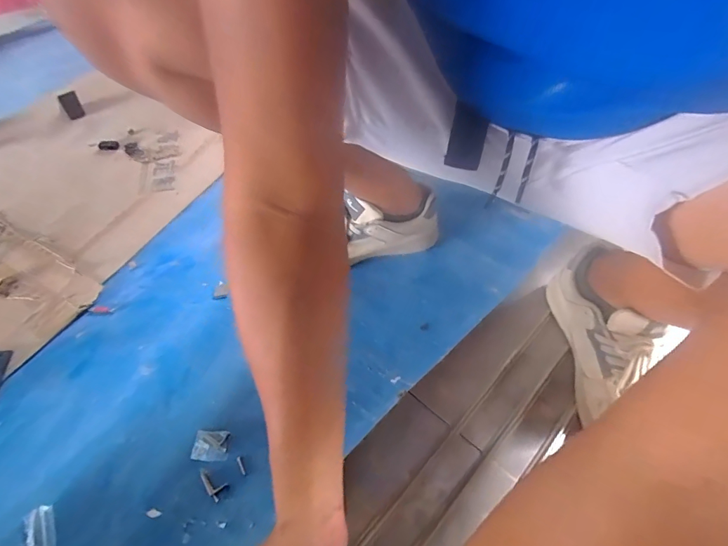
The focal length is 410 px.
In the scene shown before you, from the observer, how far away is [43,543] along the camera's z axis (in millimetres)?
406

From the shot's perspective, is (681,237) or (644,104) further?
(681,237)

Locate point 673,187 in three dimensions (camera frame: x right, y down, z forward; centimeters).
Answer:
(20.8, -5.8, 30.3)

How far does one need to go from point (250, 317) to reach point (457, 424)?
0.312 meters

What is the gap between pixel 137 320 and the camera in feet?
1.927

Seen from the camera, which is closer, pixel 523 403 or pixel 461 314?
pixel 523 403

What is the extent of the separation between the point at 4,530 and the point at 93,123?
2.606ft

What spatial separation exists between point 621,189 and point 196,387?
0.509 meters

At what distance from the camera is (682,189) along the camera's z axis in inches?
11.70

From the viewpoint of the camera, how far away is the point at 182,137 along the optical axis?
854 millimetres

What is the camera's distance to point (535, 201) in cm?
43.9

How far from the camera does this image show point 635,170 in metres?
0.333

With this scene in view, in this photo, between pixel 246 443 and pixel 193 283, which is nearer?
pixel 246 443

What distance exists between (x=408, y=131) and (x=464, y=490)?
0.387m

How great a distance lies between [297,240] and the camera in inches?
12.03

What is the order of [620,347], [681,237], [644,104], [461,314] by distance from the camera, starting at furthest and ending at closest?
[461,314] > [620,347] > [681,237] > [644,104]

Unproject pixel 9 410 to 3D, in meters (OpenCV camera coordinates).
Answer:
(-0.460, 0.179, 0.496)

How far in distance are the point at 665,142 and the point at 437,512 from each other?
0.397 m

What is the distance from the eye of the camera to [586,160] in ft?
1.232

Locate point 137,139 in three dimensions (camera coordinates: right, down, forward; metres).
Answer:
(-0.491, -0.289, 0.852)

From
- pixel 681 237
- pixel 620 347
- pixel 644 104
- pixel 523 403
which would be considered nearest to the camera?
pixel 644 104

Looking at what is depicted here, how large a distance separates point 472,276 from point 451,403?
20.9 centimetres

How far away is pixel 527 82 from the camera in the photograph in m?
0.318
